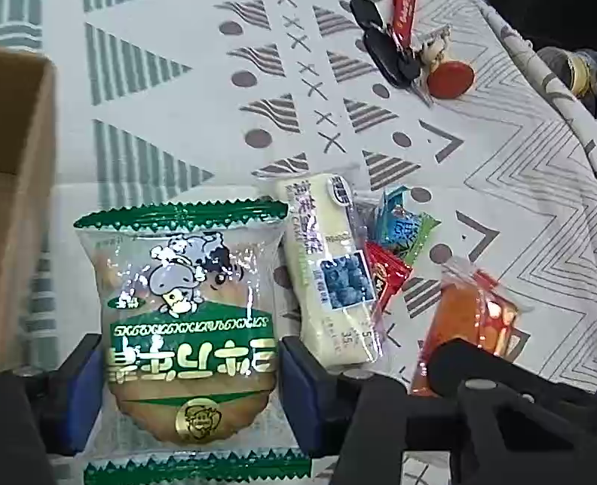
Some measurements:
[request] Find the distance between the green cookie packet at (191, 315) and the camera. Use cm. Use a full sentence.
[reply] Measured from the camera, the green cookie packet at (191, 315) is 13.9 centimetres away.
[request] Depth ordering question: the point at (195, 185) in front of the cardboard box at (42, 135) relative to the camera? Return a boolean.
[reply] False
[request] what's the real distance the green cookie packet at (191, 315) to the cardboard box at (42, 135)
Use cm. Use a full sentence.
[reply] The estimated distance from the cardboard box at (42, 135) to the green cookie packet at (191, 315) is 11.2 centimetres.
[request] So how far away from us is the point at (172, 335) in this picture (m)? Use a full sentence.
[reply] Looking through the camera, the point at (172, 335) is about 0.136 metres away.
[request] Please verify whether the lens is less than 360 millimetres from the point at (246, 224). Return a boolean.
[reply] True
